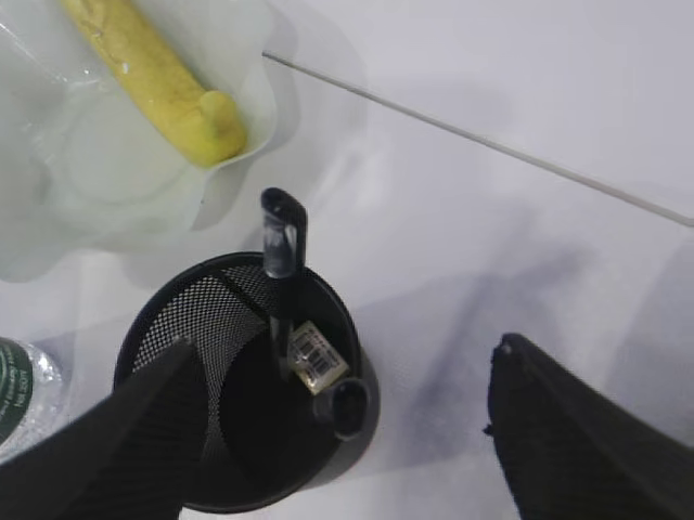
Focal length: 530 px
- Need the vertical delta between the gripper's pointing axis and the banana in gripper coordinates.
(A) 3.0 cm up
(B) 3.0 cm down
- (A)
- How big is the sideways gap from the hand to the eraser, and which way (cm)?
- 1.2 cm to the left
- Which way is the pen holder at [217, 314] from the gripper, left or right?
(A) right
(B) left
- (B)
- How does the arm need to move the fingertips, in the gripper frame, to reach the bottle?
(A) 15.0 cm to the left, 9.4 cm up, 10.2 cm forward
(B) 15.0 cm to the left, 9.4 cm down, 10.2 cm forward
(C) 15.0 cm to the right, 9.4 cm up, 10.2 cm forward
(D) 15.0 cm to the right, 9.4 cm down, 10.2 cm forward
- (B)
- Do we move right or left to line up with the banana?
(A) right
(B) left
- (B)
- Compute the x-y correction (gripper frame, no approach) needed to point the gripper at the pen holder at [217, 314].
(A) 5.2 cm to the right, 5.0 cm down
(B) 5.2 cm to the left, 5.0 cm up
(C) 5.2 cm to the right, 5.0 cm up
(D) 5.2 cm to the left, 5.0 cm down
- (D)
